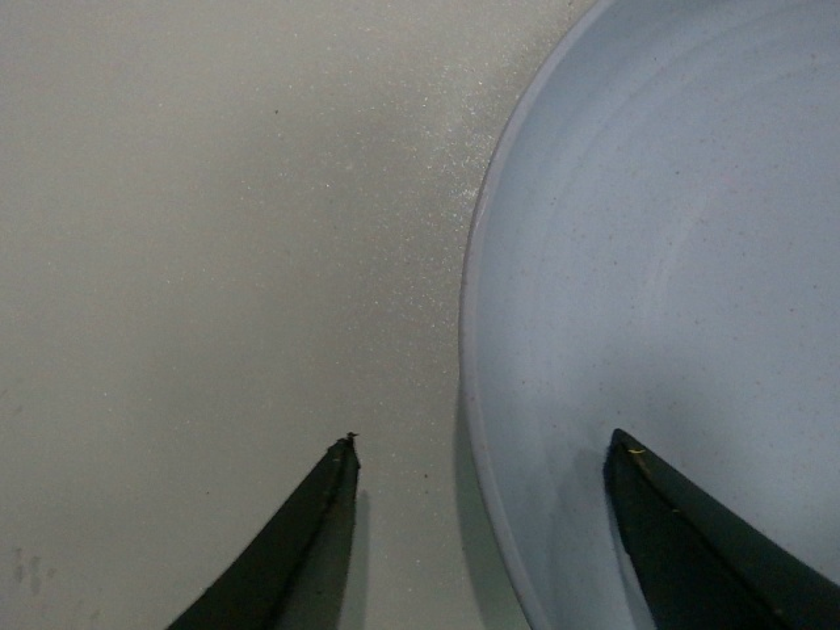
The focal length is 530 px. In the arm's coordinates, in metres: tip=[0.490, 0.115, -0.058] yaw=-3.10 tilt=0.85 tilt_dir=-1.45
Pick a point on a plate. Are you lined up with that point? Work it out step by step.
Plate: pixel (683, 264)
Going straight down, the gripper lands at: (466, 432)
Gap right in the picture ≈ 0.050 m
Gap up in the picture ≈ 0.038 m
Picture right, in the arm's axes = (cos(yaw), sin(yaw)) = (cos(-3.10), sin(-3.10)) = (-0.999, -0.042)
Picture up, in the arm's axes = (-sin(yaw), cos(yaw)) = (0.042, -0.999)
Move = gap right * picture right + gap up * picture up = 0.050 * (-0.999, -0.042) + 0.038 * (0.042, -0.999) = (-0.048, -0.040) m
Goal = tip + move = (0.490, 0.115) + (-0.048, -0.040) = (0.442, 0.075) m
Distance to move = sqrt((-0.048)^2 + (-0.040)^2) = 0.062 m
Lined up (within 0.02 m)? 0.062 >= 0.02, so no
